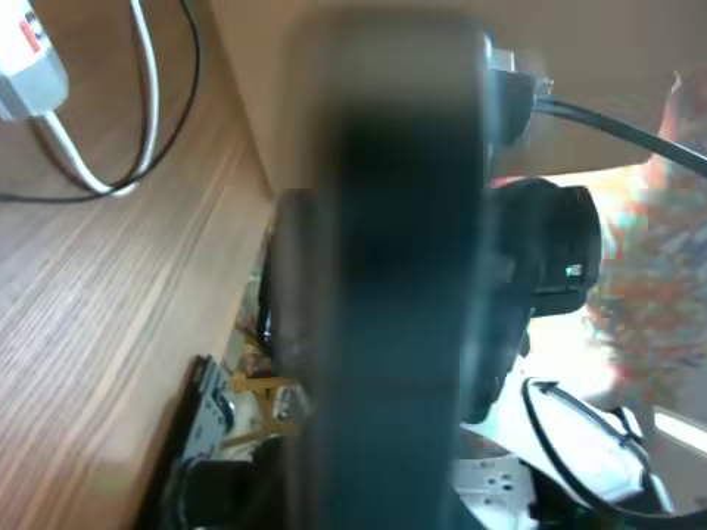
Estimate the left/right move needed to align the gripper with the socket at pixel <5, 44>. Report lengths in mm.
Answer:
left by 229 millimeters
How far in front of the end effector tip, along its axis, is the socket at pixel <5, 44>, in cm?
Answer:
about 25.9 centimeters
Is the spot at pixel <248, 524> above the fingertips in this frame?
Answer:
no
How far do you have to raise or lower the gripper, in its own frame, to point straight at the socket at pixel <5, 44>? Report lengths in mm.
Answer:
up by 67 millimeters
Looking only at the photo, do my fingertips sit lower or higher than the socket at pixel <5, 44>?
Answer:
lower
